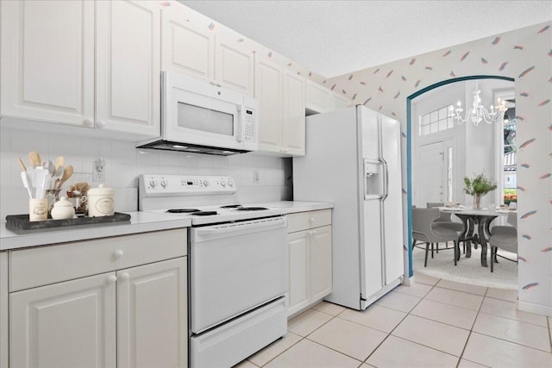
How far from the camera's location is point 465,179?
4.71m

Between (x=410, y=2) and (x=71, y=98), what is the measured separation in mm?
2423

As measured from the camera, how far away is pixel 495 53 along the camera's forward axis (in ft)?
9.14

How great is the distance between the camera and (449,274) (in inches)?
144

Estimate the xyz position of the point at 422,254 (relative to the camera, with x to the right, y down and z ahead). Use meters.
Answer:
(2.25, 1.09, 4.66)

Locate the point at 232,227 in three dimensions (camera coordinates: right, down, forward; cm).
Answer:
(-25, 25, 176)

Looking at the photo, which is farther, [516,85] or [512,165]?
[512,165]

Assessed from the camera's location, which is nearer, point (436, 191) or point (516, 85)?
point (516, 85)

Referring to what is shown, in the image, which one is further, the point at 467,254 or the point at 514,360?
the point at 467,254

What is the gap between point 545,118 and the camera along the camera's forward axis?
250 centimetres

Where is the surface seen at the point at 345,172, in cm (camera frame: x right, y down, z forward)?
(62, -10, 270)

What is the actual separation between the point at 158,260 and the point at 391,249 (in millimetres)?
2320

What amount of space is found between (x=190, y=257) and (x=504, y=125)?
19.8 feet

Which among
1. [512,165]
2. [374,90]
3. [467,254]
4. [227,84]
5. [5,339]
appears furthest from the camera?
[512,165]

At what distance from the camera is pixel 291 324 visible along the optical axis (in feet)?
7.76

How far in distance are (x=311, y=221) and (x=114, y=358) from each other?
164cm

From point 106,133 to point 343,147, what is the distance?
72.9 inches

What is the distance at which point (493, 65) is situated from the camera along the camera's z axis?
280 cm

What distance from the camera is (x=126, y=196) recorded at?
2023 millimetres

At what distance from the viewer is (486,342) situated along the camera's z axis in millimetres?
2072

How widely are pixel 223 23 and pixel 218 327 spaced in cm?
244

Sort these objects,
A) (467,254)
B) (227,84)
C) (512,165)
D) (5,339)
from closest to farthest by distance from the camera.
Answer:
(5,339) → (227,84) → (467,254) → (512,165)

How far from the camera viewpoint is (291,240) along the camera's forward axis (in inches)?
92.4
